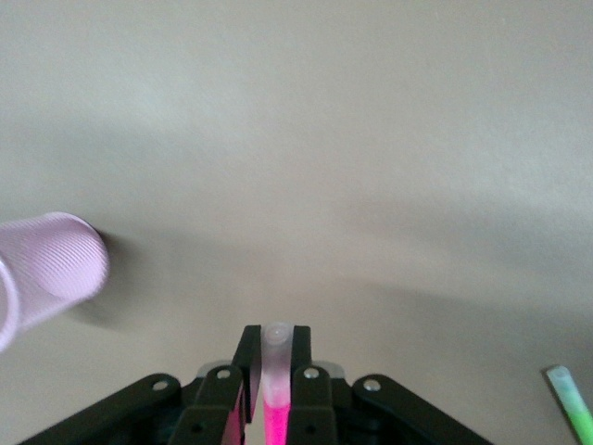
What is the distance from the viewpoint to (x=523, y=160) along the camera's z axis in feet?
0.90

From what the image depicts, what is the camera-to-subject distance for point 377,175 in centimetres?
28.8

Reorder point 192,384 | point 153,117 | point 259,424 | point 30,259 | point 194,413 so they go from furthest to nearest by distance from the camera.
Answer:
point 259,424 > point 153,117 > point 30,259 > point 192,384 > point 194,413

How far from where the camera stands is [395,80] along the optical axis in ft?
0.90

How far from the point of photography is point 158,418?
0.10 meters

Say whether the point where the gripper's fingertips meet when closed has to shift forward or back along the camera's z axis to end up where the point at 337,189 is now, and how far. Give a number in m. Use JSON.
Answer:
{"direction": "forward", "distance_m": 0.129}

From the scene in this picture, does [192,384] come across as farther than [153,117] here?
No

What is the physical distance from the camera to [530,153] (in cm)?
27.2

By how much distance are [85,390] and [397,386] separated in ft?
1.18

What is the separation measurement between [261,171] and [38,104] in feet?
0.68

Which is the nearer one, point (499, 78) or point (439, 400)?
point (499, 78)

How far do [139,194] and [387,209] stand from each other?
0.21 metres

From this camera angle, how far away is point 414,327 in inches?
12.03

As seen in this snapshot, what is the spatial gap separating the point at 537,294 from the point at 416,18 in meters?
0.24

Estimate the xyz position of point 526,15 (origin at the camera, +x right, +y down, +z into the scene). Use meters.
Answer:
(0.164, -0.152, 0.257)

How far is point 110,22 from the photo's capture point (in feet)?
0.96

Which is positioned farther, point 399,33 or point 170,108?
point 170,108

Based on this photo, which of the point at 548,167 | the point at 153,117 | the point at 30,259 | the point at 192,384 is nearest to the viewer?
the point at 192,384

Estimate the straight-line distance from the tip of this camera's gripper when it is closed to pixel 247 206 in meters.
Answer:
0.17

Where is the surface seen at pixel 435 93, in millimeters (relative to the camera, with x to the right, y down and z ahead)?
(104, -102, 273)

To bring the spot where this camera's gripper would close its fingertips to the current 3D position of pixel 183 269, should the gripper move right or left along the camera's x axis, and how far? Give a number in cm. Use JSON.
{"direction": "left", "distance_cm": 9.3}

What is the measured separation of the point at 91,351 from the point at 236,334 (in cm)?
14.8

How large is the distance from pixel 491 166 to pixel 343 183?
0.377 feet

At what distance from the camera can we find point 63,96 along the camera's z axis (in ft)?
1.01

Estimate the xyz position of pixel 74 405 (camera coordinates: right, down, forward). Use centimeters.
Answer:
(-22.5, 18.0, 35.7)

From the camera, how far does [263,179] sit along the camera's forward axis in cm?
29.9

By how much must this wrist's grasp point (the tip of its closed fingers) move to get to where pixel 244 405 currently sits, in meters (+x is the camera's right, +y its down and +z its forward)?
(-0.009, -0.001, -0.042)
